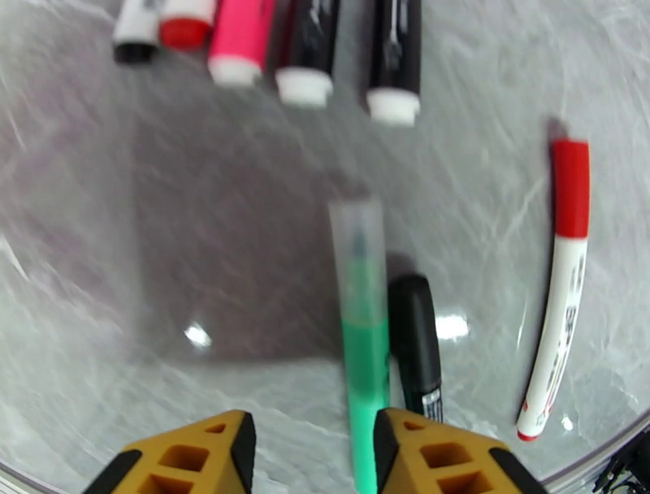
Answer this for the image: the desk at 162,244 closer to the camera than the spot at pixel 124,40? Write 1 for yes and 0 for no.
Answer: 0
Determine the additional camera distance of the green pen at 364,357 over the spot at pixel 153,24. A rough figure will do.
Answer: Around 35 mm, I think.
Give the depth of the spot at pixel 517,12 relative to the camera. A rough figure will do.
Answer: I'd say 88 mm.
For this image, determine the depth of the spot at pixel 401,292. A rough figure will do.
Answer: Somewhere near 103 mm.
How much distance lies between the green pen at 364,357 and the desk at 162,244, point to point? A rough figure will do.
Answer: That's roughly 73 mm.
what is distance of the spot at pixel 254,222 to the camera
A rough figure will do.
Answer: It's about 103 mm away.
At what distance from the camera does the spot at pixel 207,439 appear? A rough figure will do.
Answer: 70 mm, roughly.
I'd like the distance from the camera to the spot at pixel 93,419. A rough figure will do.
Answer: Looks like 118 mm.
